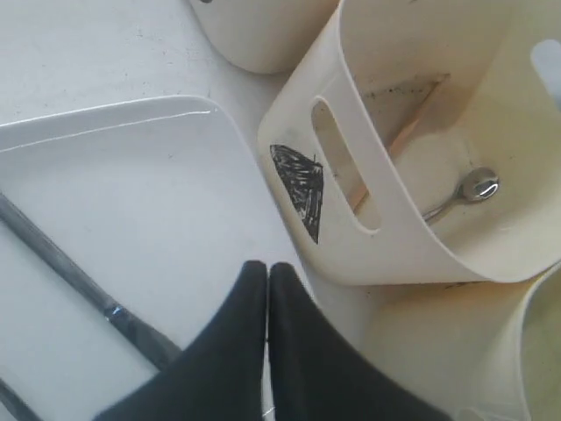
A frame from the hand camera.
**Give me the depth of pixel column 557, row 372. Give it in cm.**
Approx. 39.7cm.

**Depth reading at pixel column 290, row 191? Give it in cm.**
Approx. 28.6cm.

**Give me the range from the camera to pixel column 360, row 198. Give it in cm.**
Approx. 24.4cm.

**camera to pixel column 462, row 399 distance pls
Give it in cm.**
Approx. 21.9cm.

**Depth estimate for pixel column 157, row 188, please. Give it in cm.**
Approx. 28.3cm.

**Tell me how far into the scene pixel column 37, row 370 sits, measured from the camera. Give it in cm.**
Approx. 23.2cm.

